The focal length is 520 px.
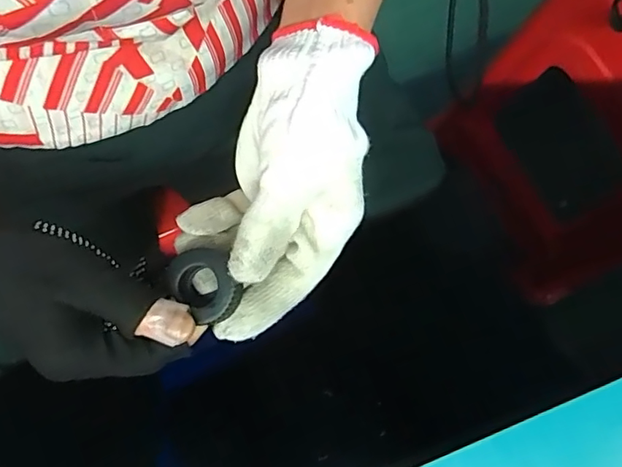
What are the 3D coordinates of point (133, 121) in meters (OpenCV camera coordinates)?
(-0.105, -0.067, 0.307)

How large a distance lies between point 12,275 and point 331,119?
0.159 metres

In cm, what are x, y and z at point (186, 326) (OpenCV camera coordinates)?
(-5.8, 4.4, 24.1)

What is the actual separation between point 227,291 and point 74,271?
0.225 ft

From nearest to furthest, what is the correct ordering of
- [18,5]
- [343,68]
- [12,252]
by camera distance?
[18,5]
[12,252]
[343,68]

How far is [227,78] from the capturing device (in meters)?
0.330

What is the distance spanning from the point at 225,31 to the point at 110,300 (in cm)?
16.8

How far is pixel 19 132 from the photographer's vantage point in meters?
0.294

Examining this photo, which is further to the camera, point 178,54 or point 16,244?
point 178,54

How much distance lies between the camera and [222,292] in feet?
0.817

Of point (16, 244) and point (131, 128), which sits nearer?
point (16, 244)

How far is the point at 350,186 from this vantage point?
0.847 ft

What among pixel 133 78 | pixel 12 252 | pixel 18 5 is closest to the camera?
pixel 18 5

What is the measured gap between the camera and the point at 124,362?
0.797 ft

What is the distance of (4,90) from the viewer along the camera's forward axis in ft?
0.900

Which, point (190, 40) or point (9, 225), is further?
point (190, 40)

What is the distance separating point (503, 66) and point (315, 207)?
52.5 cm

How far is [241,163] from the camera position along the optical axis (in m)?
0.284

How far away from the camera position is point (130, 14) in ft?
0.719

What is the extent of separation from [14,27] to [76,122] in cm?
9.8

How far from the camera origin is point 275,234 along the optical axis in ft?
0.815

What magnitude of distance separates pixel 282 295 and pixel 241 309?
0.072ft

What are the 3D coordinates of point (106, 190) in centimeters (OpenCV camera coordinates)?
(-15.9, -3.3, 40.3)
